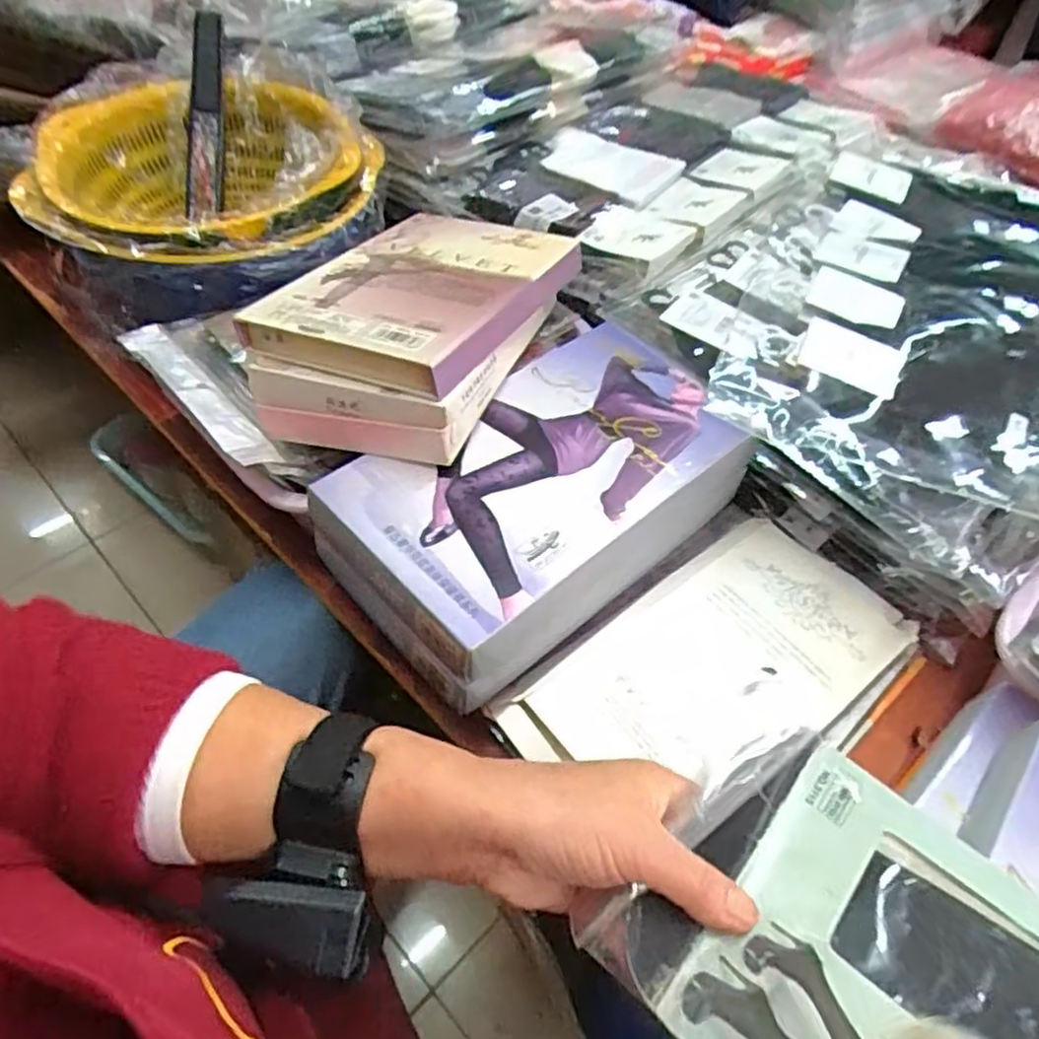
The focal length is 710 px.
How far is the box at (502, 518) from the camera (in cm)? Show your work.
Edges: (375, 625), (688, 372)
Physical span: about 26.7 cm
Span in the image = sqrt((688 - 375)^2 + (625 - 372)^2) = 402 px
Distance from the camera = focal length * physical span / span in the image = 710 * 26.7 / 402 = 47.2 cm
